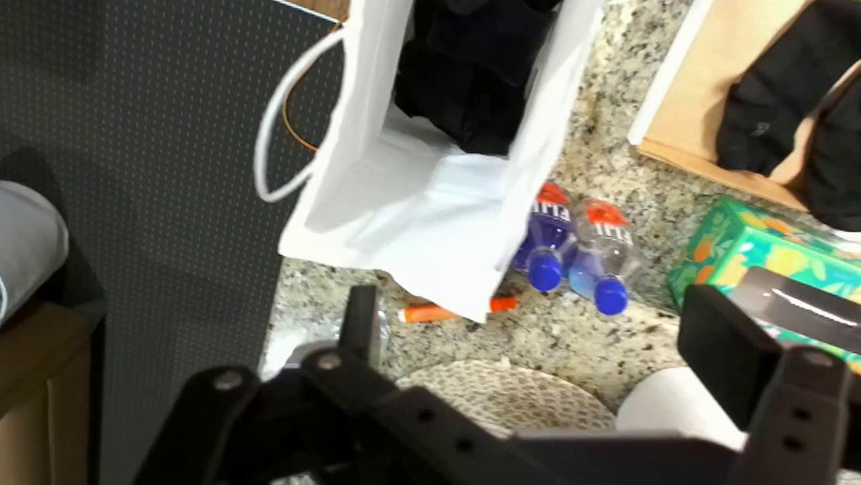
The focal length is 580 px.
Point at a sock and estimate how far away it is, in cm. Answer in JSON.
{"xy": [840, 29], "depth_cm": 54.9}
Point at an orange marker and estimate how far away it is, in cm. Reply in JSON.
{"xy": [421, 313], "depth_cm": 62.5}
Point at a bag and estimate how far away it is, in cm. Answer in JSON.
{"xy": [411, 209], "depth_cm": 48.9}
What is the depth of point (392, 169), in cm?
55.2
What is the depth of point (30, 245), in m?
1.652
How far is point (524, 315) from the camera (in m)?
0.629
